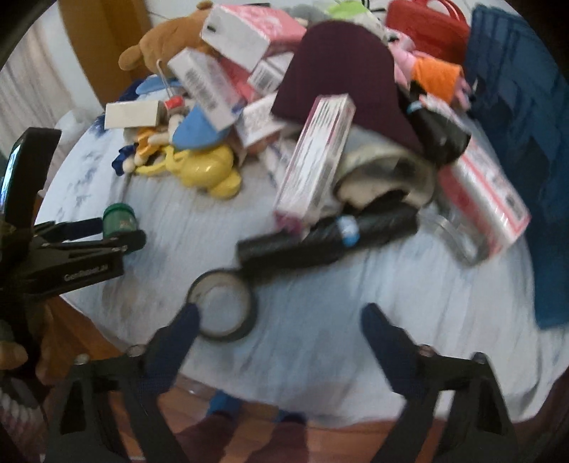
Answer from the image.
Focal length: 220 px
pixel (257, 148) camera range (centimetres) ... 18.8
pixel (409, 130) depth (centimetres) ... 14.1
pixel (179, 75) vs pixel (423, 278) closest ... pixel (179, 75)
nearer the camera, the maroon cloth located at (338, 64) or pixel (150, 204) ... maroon cloth located at (338, 64)
